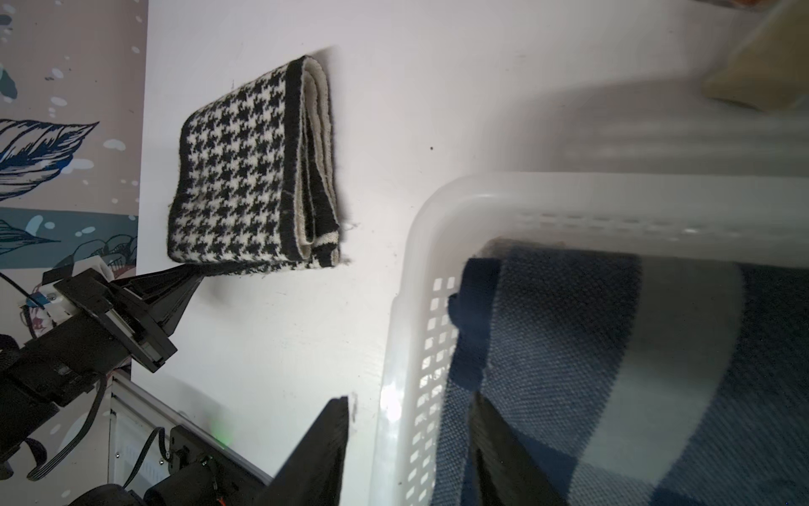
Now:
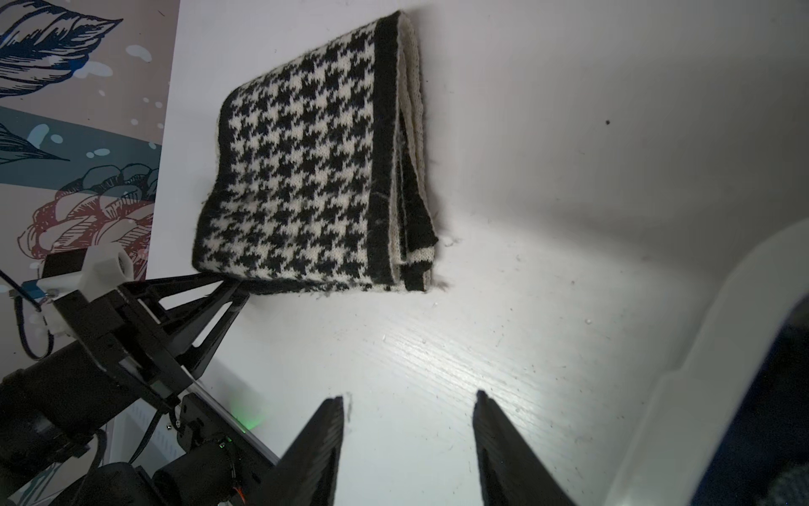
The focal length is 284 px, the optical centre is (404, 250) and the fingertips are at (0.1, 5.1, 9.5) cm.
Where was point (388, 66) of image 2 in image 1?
[293, 98]
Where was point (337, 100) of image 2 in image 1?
[262, 122]
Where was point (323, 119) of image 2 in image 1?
[253, 136]
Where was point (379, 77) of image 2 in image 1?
[287, 106]
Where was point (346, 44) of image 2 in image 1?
[268, 80]
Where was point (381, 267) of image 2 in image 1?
[290, 246]
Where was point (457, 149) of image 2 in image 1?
[352, 155]
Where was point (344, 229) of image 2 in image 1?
[265, 219]
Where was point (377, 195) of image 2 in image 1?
[285, 192]
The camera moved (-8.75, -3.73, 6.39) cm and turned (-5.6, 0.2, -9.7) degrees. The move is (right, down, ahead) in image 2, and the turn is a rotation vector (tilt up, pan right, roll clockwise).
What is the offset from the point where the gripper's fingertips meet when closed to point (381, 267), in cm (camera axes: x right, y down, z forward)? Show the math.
In image 1: (290, 246)
Lens distortion: small
Corrected for the turn = (290, 246) rotated by (5.6, -0.2, 9.7) degrees = (292, 199)
Parallax in x = 292 − 381 = -89 px
Pixels from centre = 292 − 404 = -112 px
Depth = (focal length × move right − pixels from centre × move ahead) / parallax = (284 × (-8.75) − (-112) × 6.39) / (-89) = (-2485 − (-715.68)) / (-89) = -1769.32 / (-89) = 19.9 cm
Right of the camera = (x − centre x) × depth / focal length = (381 − 404) × 19.9 / 284 = -1.6 cm
Down from the camera = (y − centre y) × depth / focal length = (267 − 250) × 19.9 / 284 = 1.2 cm
From the fingertips = (right, down, depth) − fingertips = (-1.6, 1.2, 19.9) − (0.1, 5.1, 9.5) = (-1.7, -3.9, 10.4) cm
Between the fingers? no
